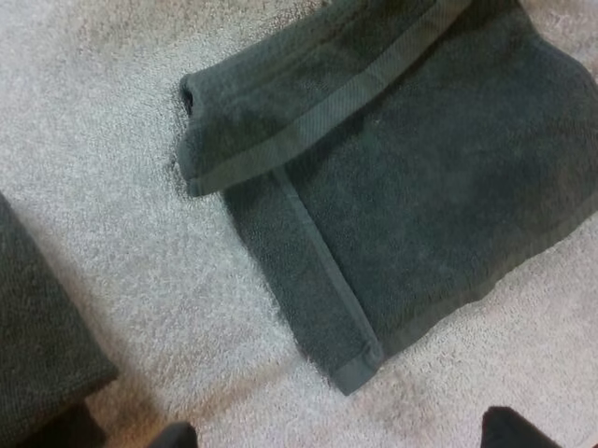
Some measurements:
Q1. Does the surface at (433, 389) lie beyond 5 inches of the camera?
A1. yes

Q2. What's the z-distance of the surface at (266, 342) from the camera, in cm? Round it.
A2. 31 centimetres

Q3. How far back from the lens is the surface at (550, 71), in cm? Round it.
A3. 37 centimetres

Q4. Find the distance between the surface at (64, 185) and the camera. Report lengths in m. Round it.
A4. 0.31 metres

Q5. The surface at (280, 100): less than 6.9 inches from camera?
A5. no

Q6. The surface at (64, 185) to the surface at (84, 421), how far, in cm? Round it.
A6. 12 centimetres

